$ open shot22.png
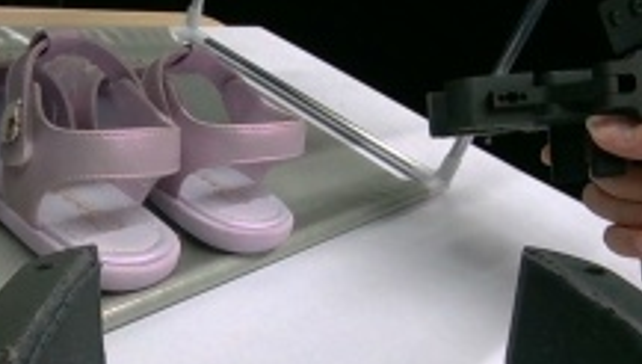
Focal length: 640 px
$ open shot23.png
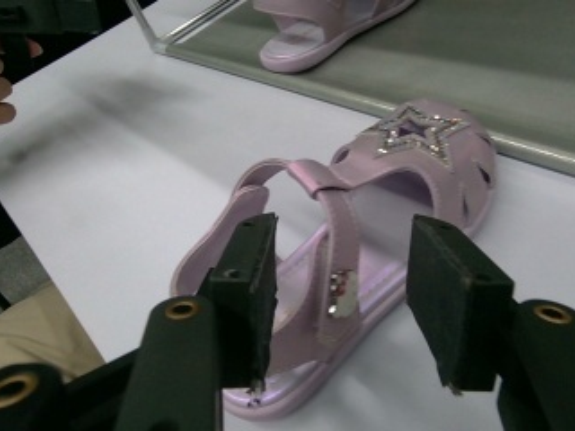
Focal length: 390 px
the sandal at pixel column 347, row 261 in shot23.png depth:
12 cm
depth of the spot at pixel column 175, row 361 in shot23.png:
6 cm
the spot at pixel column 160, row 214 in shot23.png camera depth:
26 cm
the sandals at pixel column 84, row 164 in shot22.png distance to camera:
22 cm
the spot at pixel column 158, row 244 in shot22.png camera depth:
25 cm
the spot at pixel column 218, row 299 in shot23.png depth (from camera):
7 cm
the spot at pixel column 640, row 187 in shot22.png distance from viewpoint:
33 cm
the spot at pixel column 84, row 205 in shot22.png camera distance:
25 cm
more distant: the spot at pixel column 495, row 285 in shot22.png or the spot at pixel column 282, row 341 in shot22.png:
the spot at pixel column 495, row 285 in shot22.png
